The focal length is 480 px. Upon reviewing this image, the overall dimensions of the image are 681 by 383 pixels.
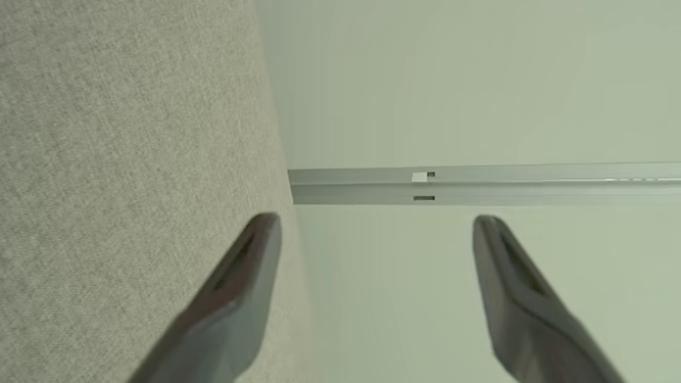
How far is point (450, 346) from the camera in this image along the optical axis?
0.926 m

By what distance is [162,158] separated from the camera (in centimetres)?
22.9

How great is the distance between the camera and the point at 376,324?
0.926 meters

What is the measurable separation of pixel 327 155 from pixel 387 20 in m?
0.225

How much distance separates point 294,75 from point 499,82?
0.294 m

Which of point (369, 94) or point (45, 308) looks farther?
point (369, 94)

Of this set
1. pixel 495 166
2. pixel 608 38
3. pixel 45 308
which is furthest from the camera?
pixel 495 166

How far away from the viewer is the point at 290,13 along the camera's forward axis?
67.1cm

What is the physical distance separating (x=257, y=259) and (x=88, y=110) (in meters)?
0.127

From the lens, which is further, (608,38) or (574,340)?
(608,38)

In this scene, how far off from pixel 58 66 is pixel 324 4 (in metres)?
0.538

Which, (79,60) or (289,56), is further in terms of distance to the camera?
(289,56)

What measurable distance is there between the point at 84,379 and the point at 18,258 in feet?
0.183

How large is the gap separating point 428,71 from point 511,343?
2.087 ft

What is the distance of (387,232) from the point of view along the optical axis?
0.823 meters

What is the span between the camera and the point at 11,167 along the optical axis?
0.150m

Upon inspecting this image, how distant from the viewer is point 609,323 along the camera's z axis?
0.837 metres

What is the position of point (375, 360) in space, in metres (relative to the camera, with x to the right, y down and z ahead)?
(0.073, 0.349, 0.974)

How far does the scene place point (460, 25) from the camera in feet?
2.119

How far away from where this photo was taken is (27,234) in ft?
0.509

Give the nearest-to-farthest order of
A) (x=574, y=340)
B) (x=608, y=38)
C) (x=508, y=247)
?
(x=574, y=340)
(x=508, y=247)
(x=608, y=38)

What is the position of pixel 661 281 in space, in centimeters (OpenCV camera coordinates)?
(54.2, 15.2, 78.1)

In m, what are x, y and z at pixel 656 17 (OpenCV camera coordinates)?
(0.407, -0.225, 0.602)
